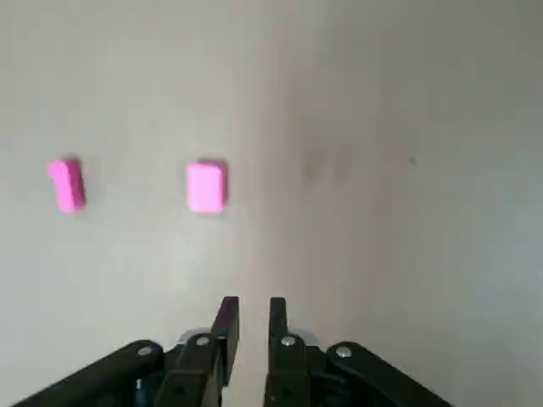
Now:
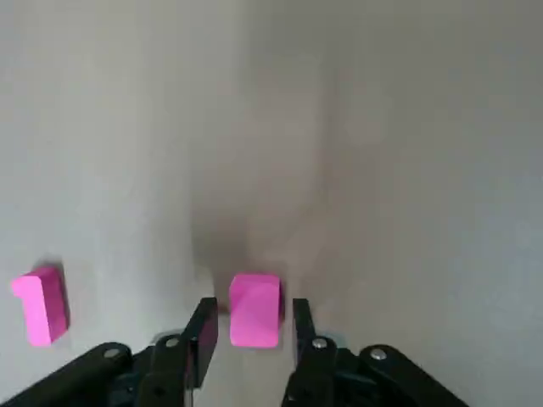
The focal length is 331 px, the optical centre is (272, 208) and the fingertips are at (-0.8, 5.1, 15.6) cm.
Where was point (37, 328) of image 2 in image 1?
[64, 200]
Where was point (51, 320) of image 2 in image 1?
[74, 197]
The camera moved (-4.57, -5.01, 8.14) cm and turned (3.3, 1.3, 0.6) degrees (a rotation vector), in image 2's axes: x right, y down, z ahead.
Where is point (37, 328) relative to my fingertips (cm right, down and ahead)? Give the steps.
In image 1: (64, 200)
Lens distortion: small
Without the rotation = (64, 200) rotated by (-3.3, -1.3, -0.6) degrees = (53, 221)
Parallax in y = 221 − 328 = -107 px
Pixels from centre = 221 − 208 = 13 px
Depth = (focal length × move down − pixels from centre × move ahead) ÷ parallax = (331 × (-5.01) − 13 × 8.14) ÷ (-107) = (-1658.31 − 105.82) ÷ (-107) = -1764.13 ÷ (-107) = 16.5 cm
Right of the camera ≈ -11.9 cm
Down from the camera ≈ 6.1 cm
From the fingertips = (right, down, depth) − fingertips = (-11.9, 6.1, 16.5) − (-0.8, 5.1, 15.6) = (-11.1, 1.0, 0.9) cm
If I closed now, would that point be between the fingertips? no
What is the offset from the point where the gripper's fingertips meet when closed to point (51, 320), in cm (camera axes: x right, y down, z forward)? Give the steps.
In image 1: (74, 197)
Lens distortion: small
Without the rotation = (74, 197) rotated by (-3.3, -1.3, -0.6) degrees = (64, 218)
Parallax in y = 218 − 320 = -102 px
Pixels from centre = 218 − 208 = 10 px
Depth = (focal length × move down − pixels from centre × move ahead) ÷ parallax = (331 × (-5.01) − 10 × 8.14) ÷ (-102) = (-1658.31 − 81.4) ÷ (-102) = -1739.71 ÷ (-102) = 17.1 cm
Right of the camera ≈ -11.6 cm
Down from the camera ≈ 5.9 cm
From the fingertips = (right, down, depth) − fingertips = (-11.6, 5.9, 17.1) − (-0.8, 5.1, 15.6) = (-10.8, 0.8, 1.5) cm
If I closed now, would that point be between the fingertips? no
